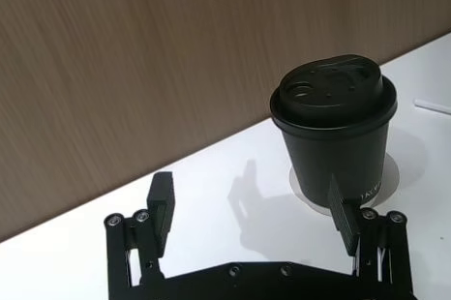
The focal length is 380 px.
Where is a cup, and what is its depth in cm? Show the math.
Location: (332, 105)
Edges: (285, 141), (387, 123)
Size in pixels = √((387 - 285)² + (141 - 123)²) = 104 px
Real size ≈ 7.0 cm
Depth = focal length × real size / size in pixels = 380 × 7.0 / 104 = 25.6 cm
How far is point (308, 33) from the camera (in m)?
0.434
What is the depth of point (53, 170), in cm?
36.4
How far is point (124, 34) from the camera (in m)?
0.345
